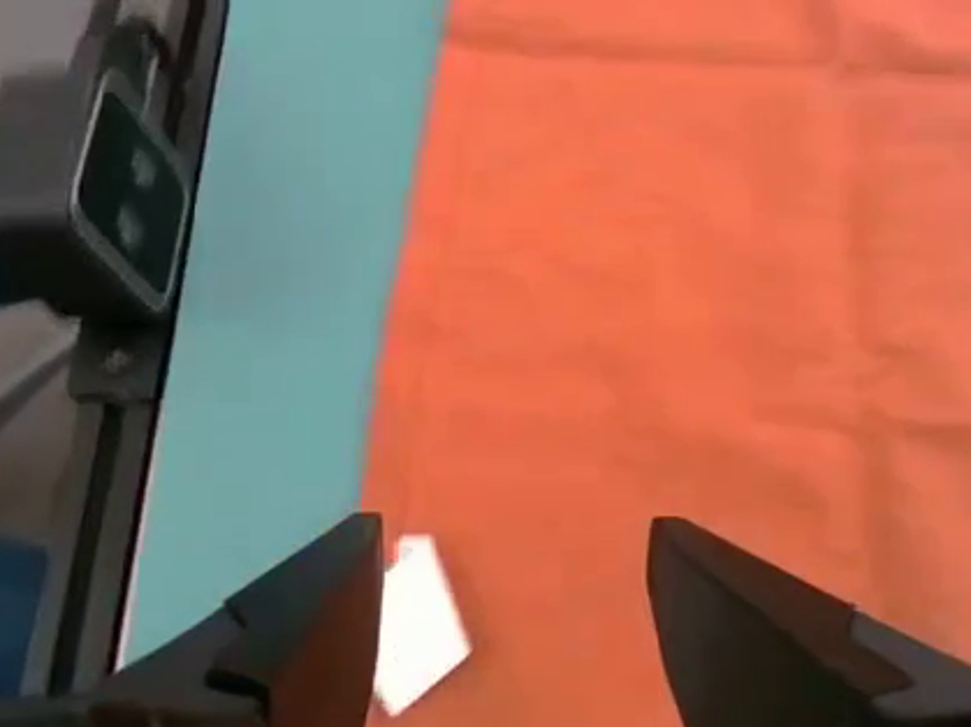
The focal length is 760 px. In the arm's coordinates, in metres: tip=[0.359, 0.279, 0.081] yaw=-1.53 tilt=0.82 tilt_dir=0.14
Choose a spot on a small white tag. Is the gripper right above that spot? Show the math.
Small white tag: at (422, 635)
Spot straight below the gripper: (528, 635)
Error right in the image: about -0.023 m
Error up in the image: about 0.000 m
Image right, in the arm's axes = (cos(yaw), sin(yaw)) = (cos(-1.53), sin(-1.53)) = (0.041, -0.999)
Image up, in the arm's axes = (-sin(yaw), cos(yaw)) = (0.999, 0.041)
Move = error right * image right + error up * image up = -0.023 * (0.041, -0.999) + 0.000 * (0.999, 0.041) = (-0.001, 0.023) m
Goal = tip + move = (0.359, 0.279) + (-0.001, 0.023) = (0.358, 0.302) m
Length of the move = sqrt((-0.001)^2 + 0.023^2) = 0.023 m
Lined up (within 0.02 m)? 0.023 >= 0.02, so no
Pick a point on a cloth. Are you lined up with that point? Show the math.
Cloth: at (784, 316)
Spot straight below the gripper: (528, 635)
Error right in the image: about 0.069 m
Error up in the image: about 0.079 m
Image right, in the arm's axes = (cos(yaw), sin(yaw)) = (cos(-1.53), sin(-1.53)) = (0.041, -0.999)
Image up, in the arm's axes = (-sin(yaw), cos(yaw)) = (0.999, 0.041)
Move = error right * image right + error up * image up = 0.069 * (0.041, -0.999) + 0.079 * (0.999, 0.041) = (0.082, -0.066) m
Goal = tip + move = (0.359, 0.279) + (0.082, -0.066) = (0.441, 0.213) m
Length of the move = sqrt(0.082^2 + (-0.066)^2) = 0.105 m
Lined up (within 0.02 m)? 0.105 >= 0.02, so no
